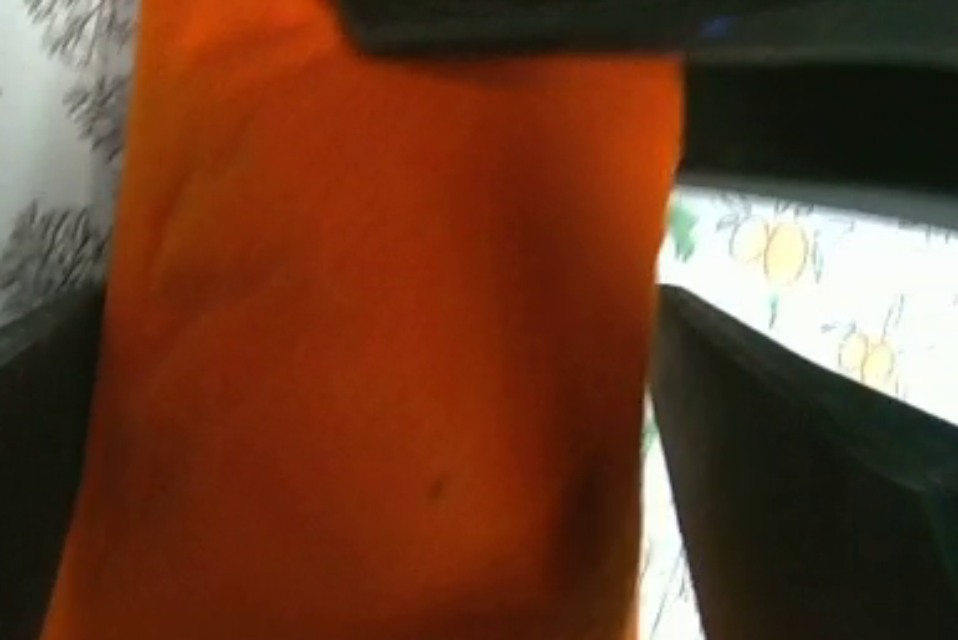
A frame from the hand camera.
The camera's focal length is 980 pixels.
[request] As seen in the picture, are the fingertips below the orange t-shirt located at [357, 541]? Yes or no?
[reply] no
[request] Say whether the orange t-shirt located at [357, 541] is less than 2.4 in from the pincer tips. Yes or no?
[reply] yes
